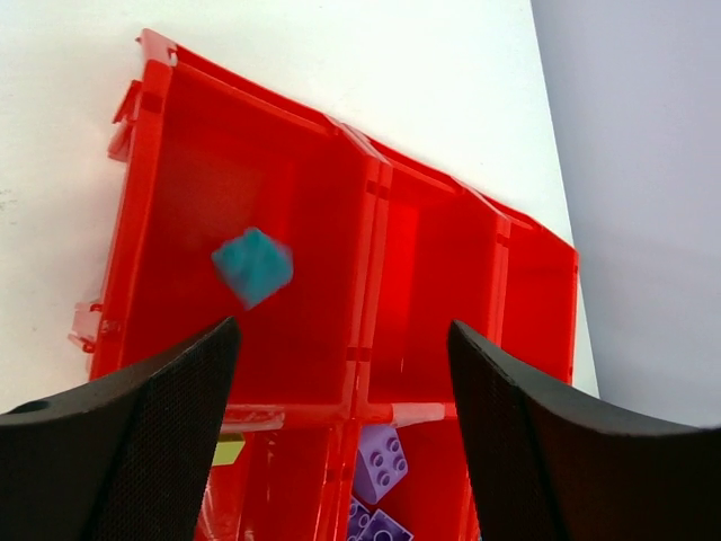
If you crop this photo a little at a time from the bottom edge, which of the square teal brick near (251, 262) or the small pale yellow-green brick near (229, 448) gets cut off first?

The small pale yellow-green brick.

In an image editor, if I drag the gripper horizontally until it overlaps the square teal brick near (251, 262), which direction, left or right, do I drag?

Left.

Relative to the small pale yellow-green brick near (229, 448), is a rightward gripper move in the camera view a move away from or toward it?

Away from.

Counting pixel columns from the left edge, does the square teal brick near (251, 262) come before the middle column?

Yes.

